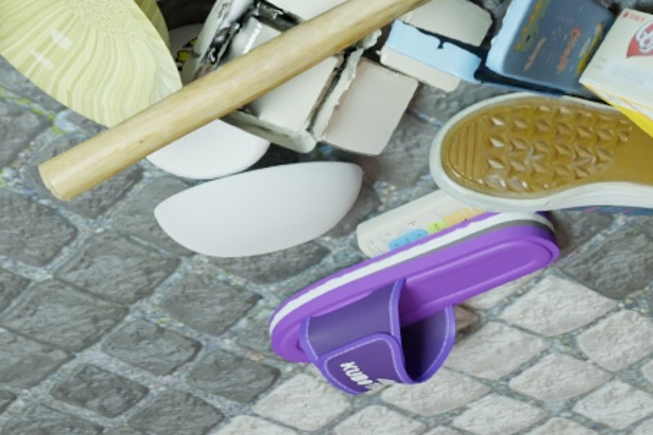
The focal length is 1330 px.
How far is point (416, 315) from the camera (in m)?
1.023
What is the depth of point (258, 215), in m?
0.930
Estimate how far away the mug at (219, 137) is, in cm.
89.6
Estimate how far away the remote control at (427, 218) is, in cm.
104.2
